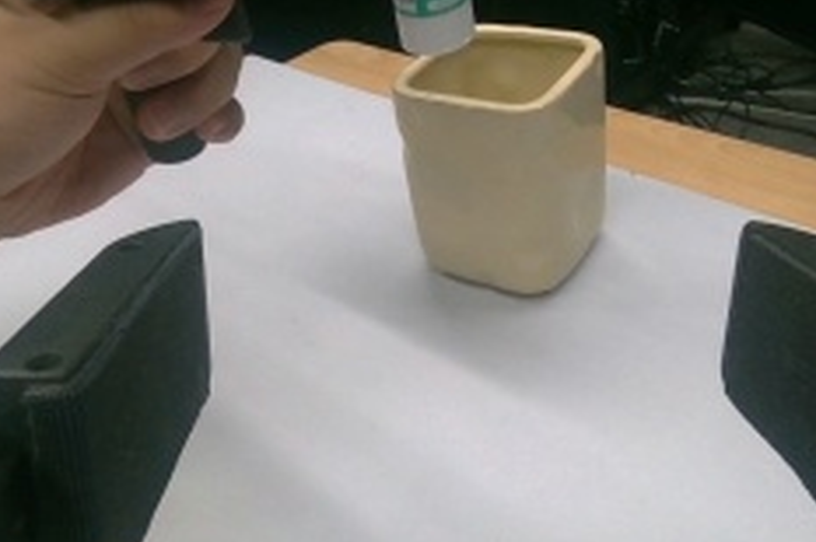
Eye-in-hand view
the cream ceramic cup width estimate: 9.3 centimetres
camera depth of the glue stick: 24.1 centimetres
